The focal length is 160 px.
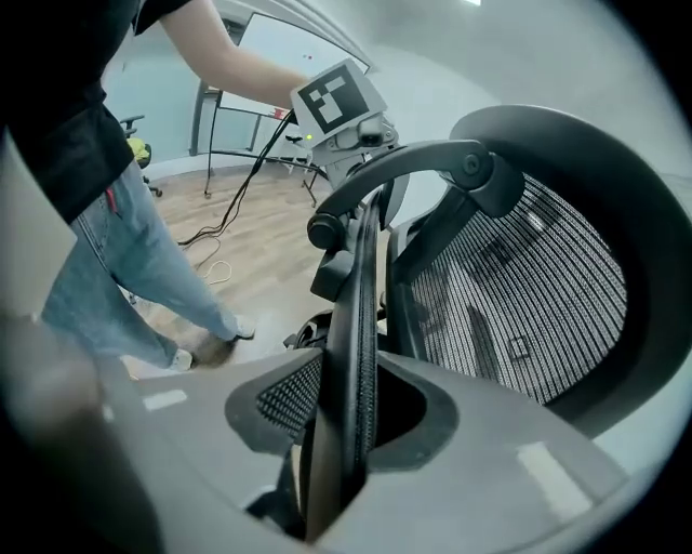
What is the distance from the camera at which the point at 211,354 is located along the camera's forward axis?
0.682m

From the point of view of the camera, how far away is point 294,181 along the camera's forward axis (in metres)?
2.314

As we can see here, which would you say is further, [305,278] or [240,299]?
[305,278]

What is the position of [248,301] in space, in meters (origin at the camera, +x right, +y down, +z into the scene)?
(-0.643, 0.188, 0.965)

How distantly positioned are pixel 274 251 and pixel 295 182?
1598 millimetres

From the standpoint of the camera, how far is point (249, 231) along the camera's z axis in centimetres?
131.1

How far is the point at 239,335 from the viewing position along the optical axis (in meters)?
0.830

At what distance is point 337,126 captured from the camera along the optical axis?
13.4cm

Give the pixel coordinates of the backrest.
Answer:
[357,314]

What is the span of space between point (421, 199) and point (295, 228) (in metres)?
1.747

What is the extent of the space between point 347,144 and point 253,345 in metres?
1.045

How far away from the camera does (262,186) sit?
6.027 feet

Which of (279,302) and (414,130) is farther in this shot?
(414,130)

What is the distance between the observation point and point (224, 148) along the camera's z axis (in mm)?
1739

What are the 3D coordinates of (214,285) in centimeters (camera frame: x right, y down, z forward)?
(-86.6, 8.3, 90.1)

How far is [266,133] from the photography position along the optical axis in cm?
196.6

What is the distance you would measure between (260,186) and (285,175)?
68.2 cm

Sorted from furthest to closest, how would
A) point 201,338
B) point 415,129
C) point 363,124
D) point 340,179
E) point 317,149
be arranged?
1. point 415,129
2. point 201,338
3. point 340,179
4. point 317,149
5. point 363,124
